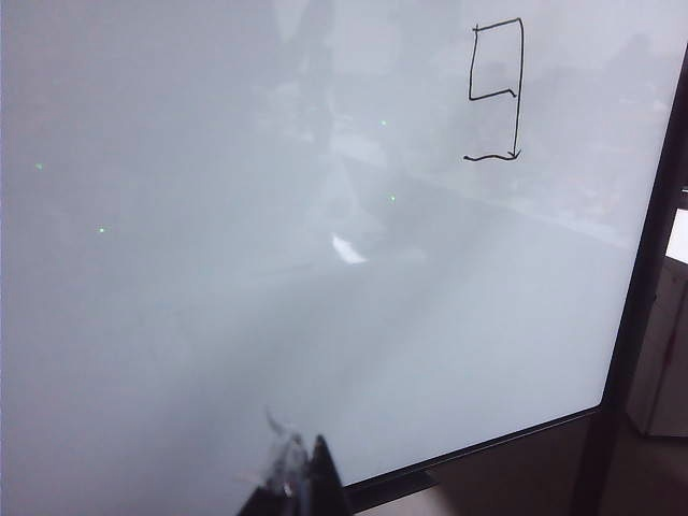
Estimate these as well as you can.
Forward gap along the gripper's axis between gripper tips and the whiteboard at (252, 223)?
Roughly 31.4 centimetres.

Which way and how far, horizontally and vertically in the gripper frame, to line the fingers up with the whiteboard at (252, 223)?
Left by 8.0 centimetres; down by 9.6 centimetres.

